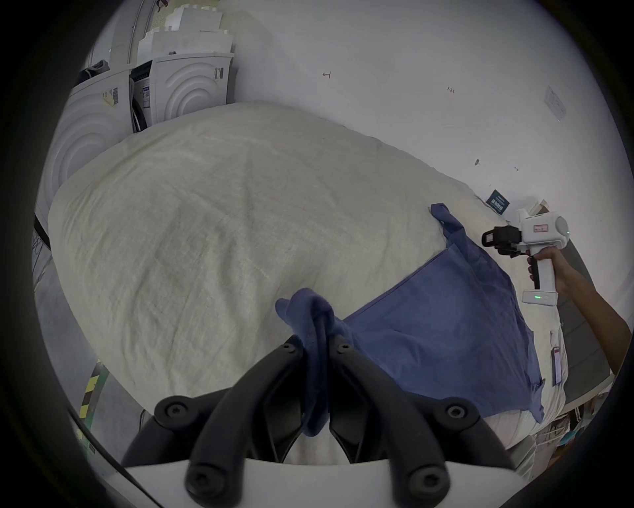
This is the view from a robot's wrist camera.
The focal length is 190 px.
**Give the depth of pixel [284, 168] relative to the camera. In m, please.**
About 0.37m

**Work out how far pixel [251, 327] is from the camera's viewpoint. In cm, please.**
About 17cm

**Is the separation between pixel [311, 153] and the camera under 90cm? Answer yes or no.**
Yes

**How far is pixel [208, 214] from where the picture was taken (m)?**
About 0.25m

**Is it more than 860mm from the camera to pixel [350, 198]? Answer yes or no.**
No

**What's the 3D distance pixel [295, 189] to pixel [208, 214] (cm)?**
About 16cm

